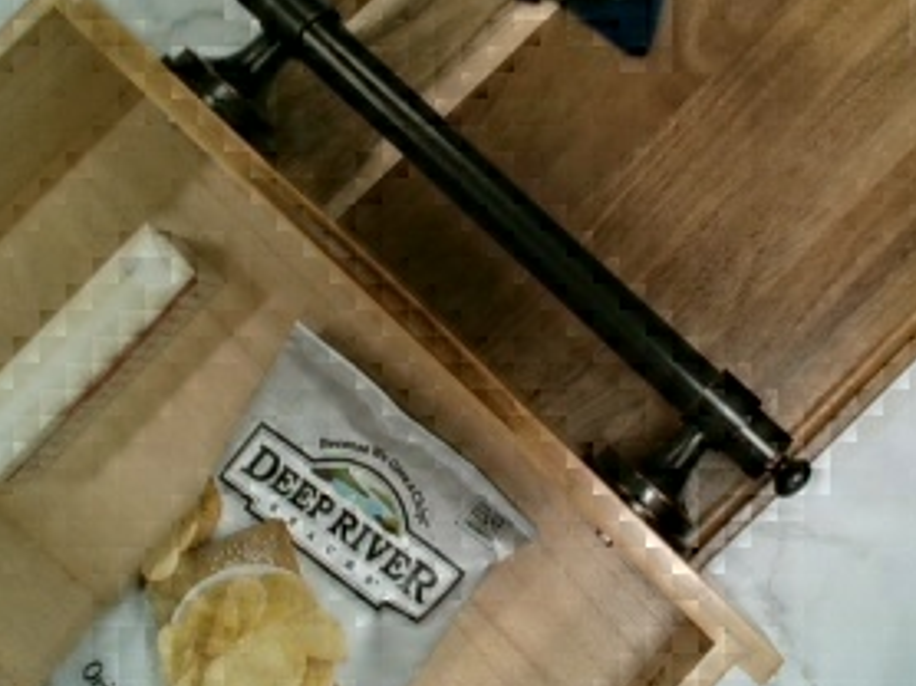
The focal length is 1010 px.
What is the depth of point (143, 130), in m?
0.45
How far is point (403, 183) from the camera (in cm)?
45.8
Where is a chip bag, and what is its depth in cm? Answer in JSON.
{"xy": [327, 542], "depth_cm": 39.0}
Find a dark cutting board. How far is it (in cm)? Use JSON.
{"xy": [871, 196], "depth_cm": 44.6}
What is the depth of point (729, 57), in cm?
45.8
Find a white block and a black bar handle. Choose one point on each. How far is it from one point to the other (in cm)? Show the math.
White block: at (64, 357), depth ≈ 40.0 cm
Black bar handle: at (509, 219), depth ≈ 38.1 cm
Gap in the image plane ≈ 18.3 cm
Depth gap = 40.0 - 38.1 = 1.9 cm
Distance = sqrt(gap in the image plane^2 + depth gap^2) = sqrt(18.3^2 + 1.9^2) = 18.4 cm
